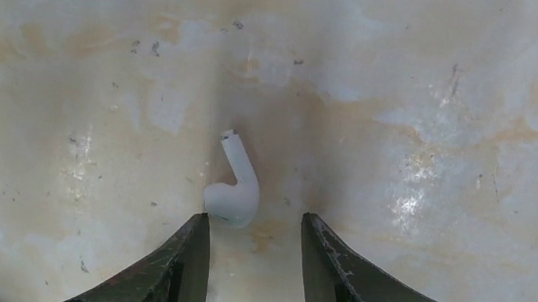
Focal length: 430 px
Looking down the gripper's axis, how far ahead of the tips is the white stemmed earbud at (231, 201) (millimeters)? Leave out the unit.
7
